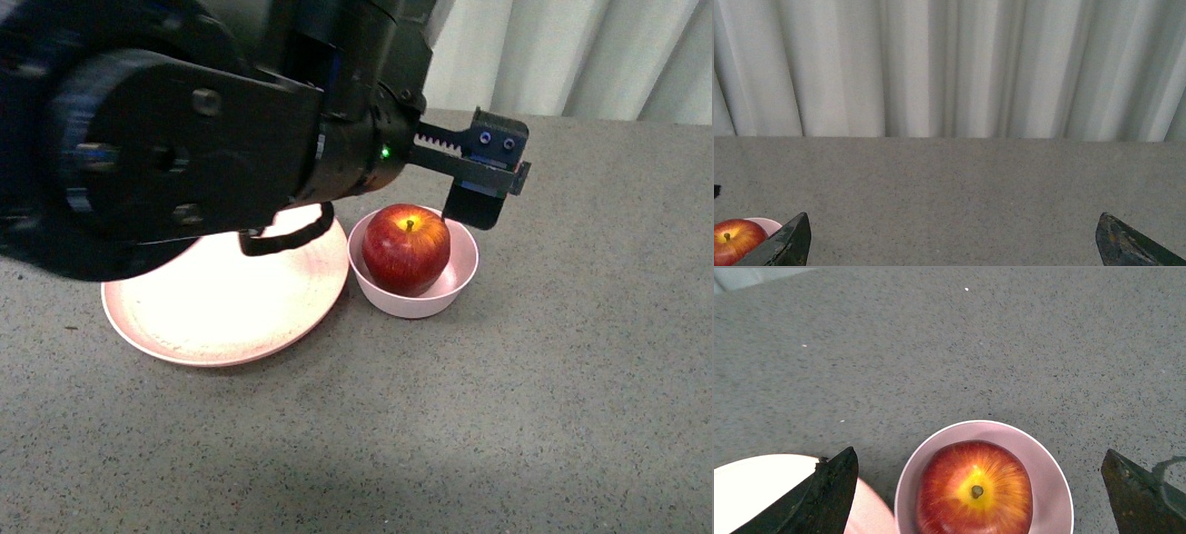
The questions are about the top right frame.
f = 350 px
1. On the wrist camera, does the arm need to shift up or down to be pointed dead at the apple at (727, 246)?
down
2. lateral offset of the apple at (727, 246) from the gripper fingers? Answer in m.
0.209 m to the left
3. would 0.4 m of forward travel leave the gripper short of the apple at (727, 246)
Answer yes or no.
no
